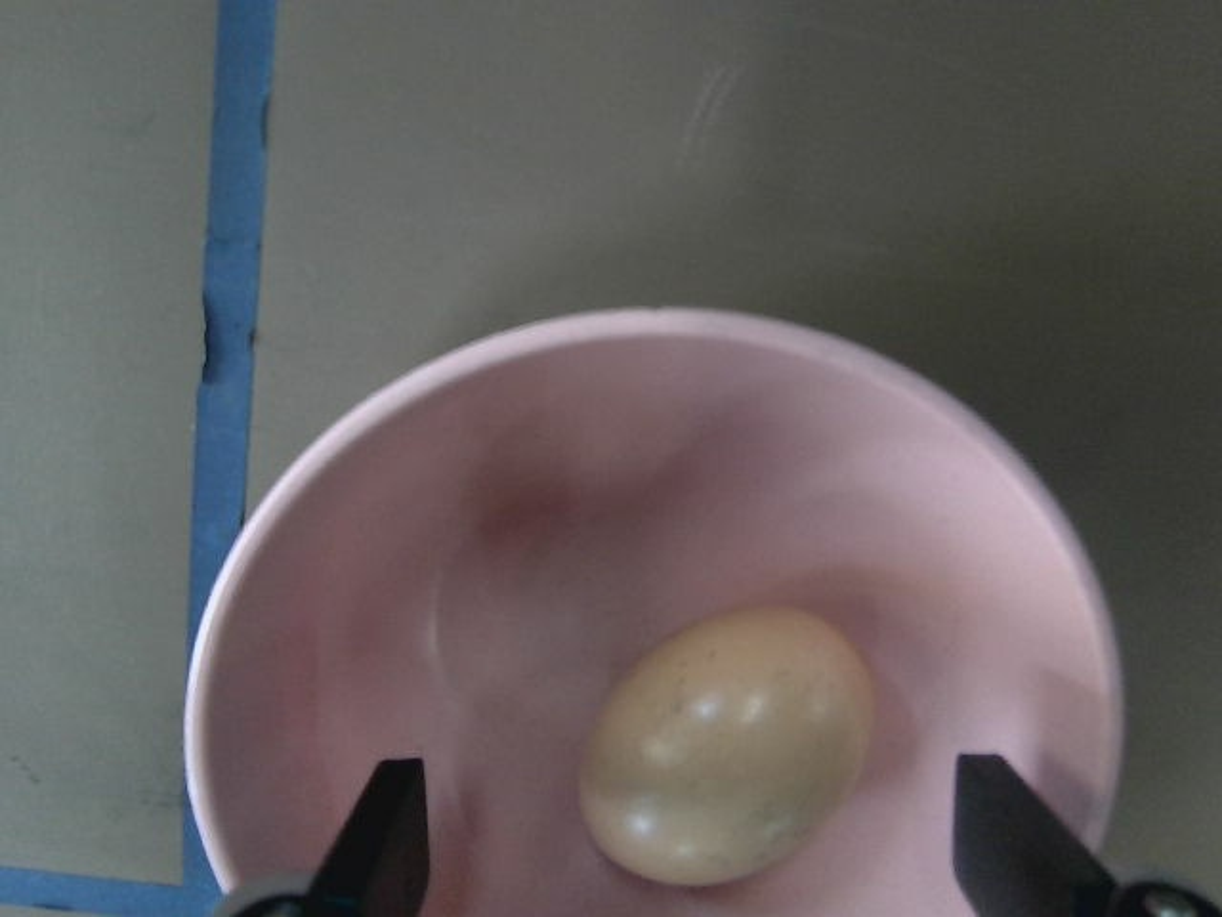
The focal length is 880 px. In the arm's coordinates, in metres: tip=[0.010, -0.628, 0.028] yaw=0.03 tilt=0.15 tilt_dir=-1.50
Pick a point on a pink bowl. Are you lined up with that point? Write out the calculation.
Pink bowl: pixel (583, 486)
Where the gripper would land: (684, 778)
Offset right in the picture ≈ -0.017 m
Offset up in the picture ≈ 0.052 m
Picture right, in the arm's axes = (cos(yaw), sin(yaw)) = (cos(0.03), sin(0.03)) = (1.000, 0.030)
Picture up, in the arm's axes = (-sin(yaw), cos(yaw)) = (-0.030, 1.000)
Move = offset right × picture right + offset up × picture up = -0.017 × (1.000, 0.030) + 0.052 × (-0.030, 1.000) = (-0.019, 0.051) m
New position = tip + move = (0.010, -0.628) + (-0.019, 0.051) = (-0.009, -0.577) m
Distance to move = √((-0.019)² + 0.051²) = 0.054 m
Lined up (within 0.02 m)? 0.054 ≥ 0.02, so no
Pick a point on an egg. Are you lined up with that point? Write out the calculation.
Egg: pixel (732, 736)
Where the gripper would land: (684, 778)
Offset right in the picture ≈ 0.007 m
Offset up in the picture ≈ 0.012 m
Picture right, in the arm's axes = (cos(yaw), sin(yaw)) = (cos(0.03), sin(0.03)) = (1.000, 0.030)
Picture up, in the arm's axes = (-sin(yaw), cos(yaw)) = (-0.030, 1.000)
Move = offset right × picture right + offset up × picture up = 0.007 × (1.000, 0.030) + 0.012 × (-0.030, 1.000) = (0.007, 0.012) m
New position = tip + move = (0.010, -0.628) + (0.007, 0.012) = (0.017, -0.616) m
Distance to move = √(0.007² + 0.012²) = 0.014 m
Lined up (within 0.02 m)? 0.014 < 0.02, so yes
